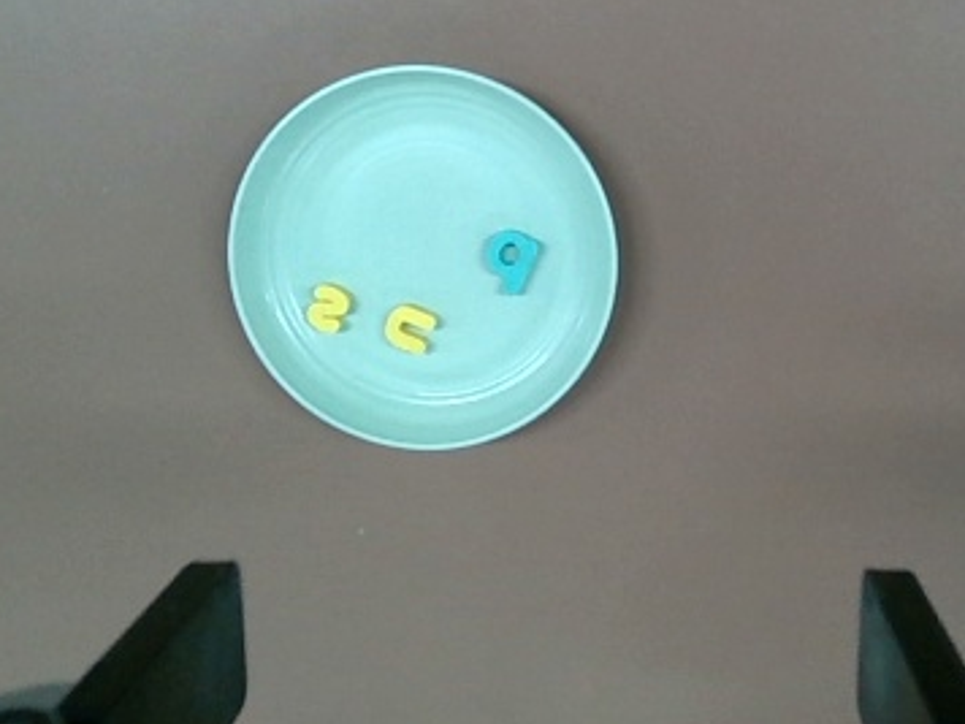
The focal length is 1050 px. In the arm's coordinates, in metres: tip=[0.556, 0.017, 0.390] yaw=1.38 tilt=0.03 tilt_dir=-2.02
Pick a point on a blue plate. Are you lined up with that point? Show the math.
Blue plate: pixel (380, 193)
Going straight down, the gripper lands at: (626, 244)
Gap right in the picture ≈ -0.128 m
Gap up in the picture ≈ 0.028 m
Picture right, in the arm's axes = (cos(yaw), sin(yaw)) = (cos(1.38), sin(1.38)) = (0.190, 0.982)
Picture up, in the arm's axes = (-sin(yaw), cos(yaw)) = (-0.982, 0.190)
Move = gap right × picture right + gap up × picture up = -0.128 × (0.190, 0.982) + 0.028 × (-0.982, 0.190) = (-0.052, -0.120) m
Target = tip + move = (0.556, 0.017) + (-0.052, -0.120) = (0.504, -0.103) m
Length of the move = √((-0.052)² + (-0.120)²) = 0.131 m
Lined up (within 0.02 m)? 0.131 ≥ 0.02, so no
